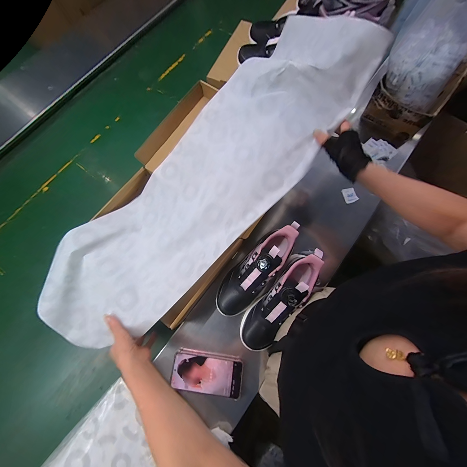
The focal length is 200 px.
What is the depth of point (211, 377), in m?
0.456
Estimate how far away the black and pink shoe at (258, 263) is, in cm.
46.1
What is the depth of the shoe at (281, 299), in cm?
44.6
